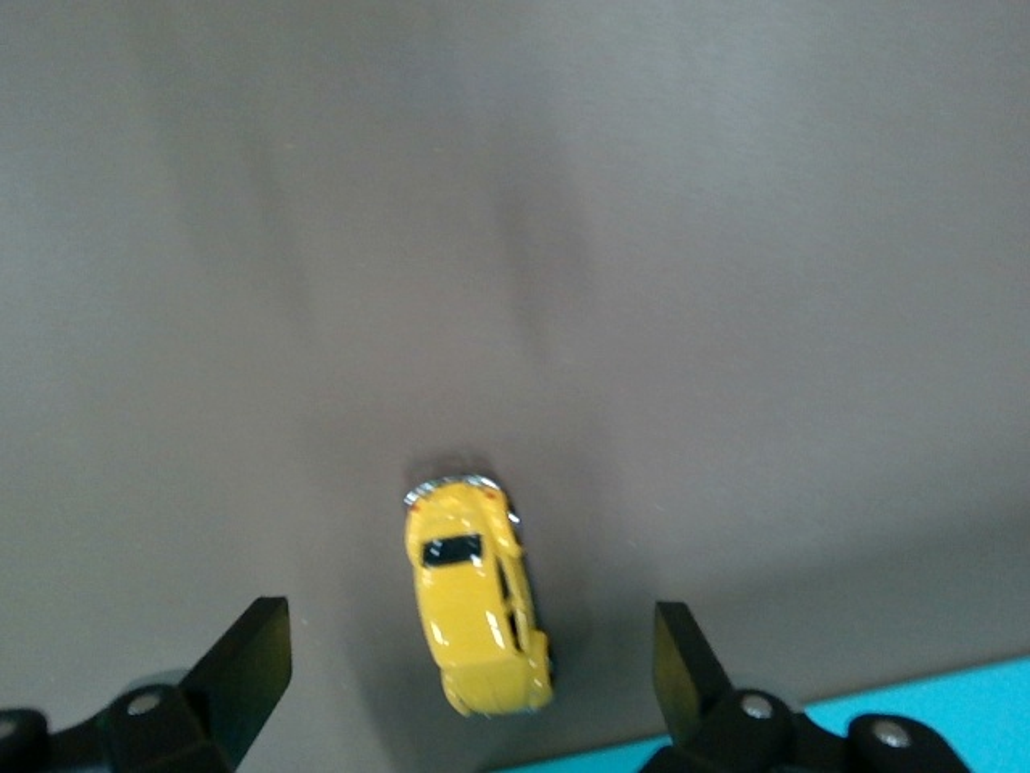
the yellow beetle car located at [475, 595] span across = 4.7 centimetres.
